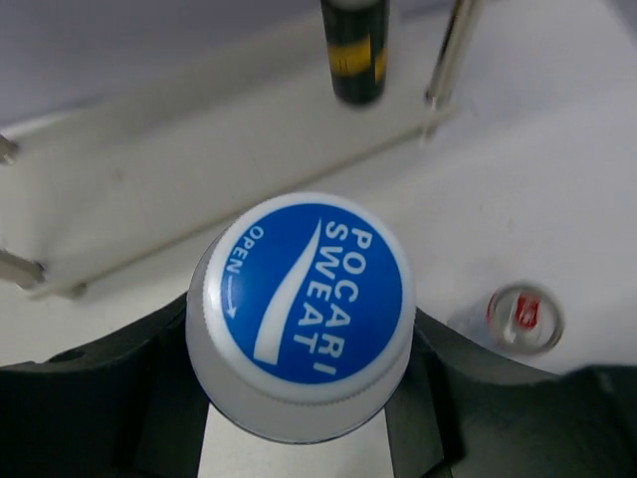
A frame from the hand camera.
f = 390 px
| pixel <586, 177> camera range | 43 centimeters |
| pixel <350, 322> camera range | 7 centimeters |
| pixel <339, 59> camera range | 35 centimeters |
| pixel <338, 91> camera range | 40 centimeters |
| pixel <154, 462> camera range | 8 centimeters |
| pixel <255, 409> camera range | 8 centimeters |
